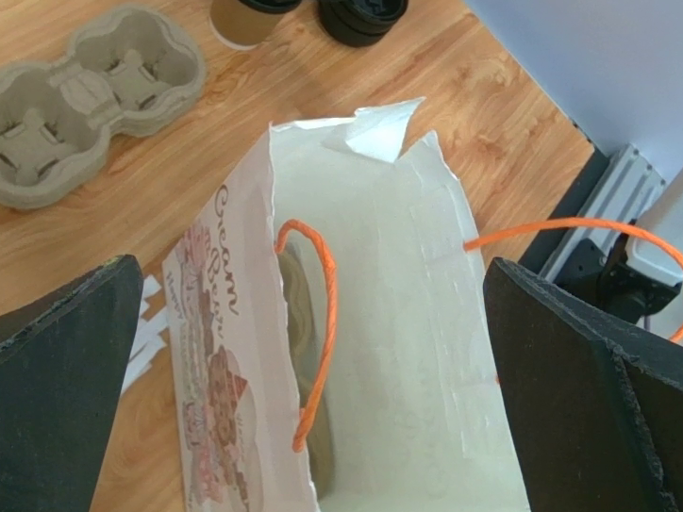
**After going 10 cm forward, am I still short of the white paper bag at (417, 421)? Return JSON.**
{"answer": false}

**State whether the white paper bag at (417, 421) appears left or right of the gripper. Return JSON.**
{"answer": "right"}

